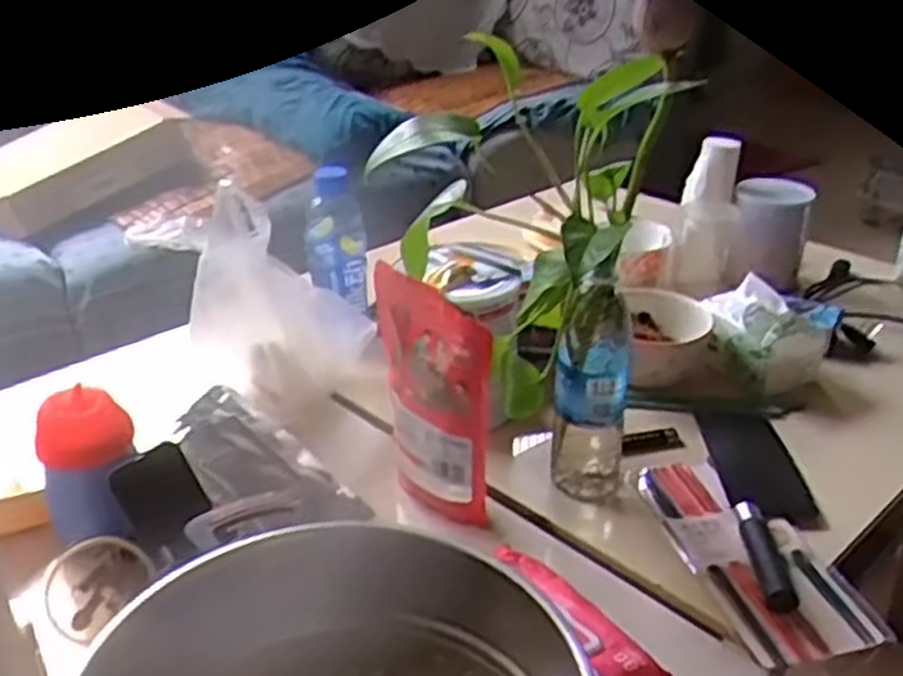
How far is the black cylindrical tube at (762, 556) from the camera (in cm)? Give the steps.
Edges: (745, 500), (787, 613)
Physical size ≈ 9.8 cm
Apparent size = √((787 − 745)² + (613 − 500)²) = 121 px
Focal length ≈ 910 px
Distance from the camera = focal length × physical size / apparent size = 910 × 9.8 / 121 = 73.7 cm
